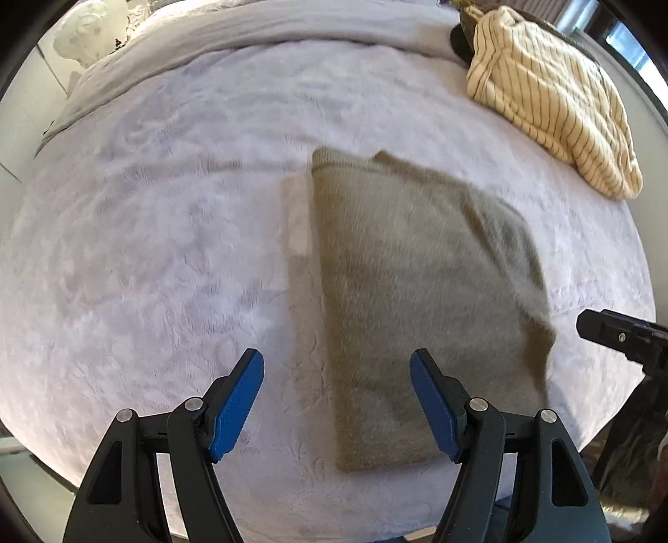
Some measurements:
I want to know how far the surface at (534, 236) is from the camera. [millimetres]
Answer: 273 millimeters
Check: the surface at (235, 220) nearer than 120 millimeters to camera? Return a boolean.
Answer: False
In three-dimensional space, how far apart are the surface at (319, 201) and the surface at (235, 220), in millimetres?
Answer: 91 millimeters
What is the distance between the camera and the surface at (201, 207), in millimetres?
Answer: 251 millimeters
